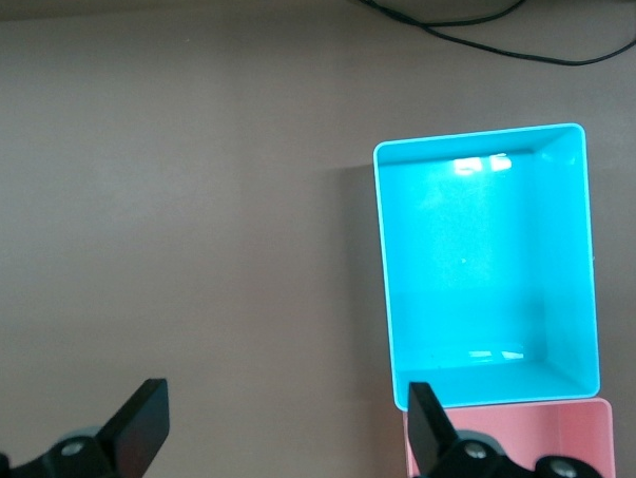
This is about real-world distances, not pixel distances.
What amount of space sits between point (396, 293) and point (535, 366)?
0.20 m

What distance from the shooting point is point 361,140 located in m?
0.57

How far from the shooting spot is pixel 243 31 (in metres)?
0.57

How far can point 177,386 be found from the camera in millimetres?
598

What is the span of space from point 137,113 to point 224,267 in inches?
9.98

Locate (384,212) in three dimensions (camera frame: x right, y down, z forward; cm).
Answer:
(9.2, -3.6, 56.5)

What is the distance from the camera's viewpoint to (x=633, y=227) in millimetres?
557

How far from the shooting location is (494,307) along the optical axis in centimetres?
56.1

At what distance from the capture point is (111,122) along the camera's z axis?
0.59 meters

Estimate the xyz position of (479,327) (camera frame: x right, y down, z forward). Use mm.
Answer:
(224, 123, 563)

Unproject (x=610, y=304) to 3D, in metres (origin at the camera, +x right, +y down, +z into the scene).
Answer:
(0.408, 0.091, 0.562)

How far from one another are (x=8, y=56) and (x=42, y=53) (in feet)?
0.17

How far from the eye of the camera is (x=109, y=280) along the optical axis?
59.7 centimetres

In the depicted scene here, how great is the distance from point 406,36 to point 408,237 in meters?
0.28

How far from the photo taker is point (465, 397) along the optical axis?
0.46 meters

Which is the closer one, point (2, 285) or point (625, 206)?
point (625, 206)

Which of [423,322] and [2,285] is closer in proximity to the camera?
[423,322]

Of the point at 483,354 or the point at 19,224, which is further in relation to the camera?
the point at 19,224

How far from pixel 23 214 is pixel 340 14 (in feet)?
1.78

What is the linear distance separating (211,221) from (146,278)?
0.13m

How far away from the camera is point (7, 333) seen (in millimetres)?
608
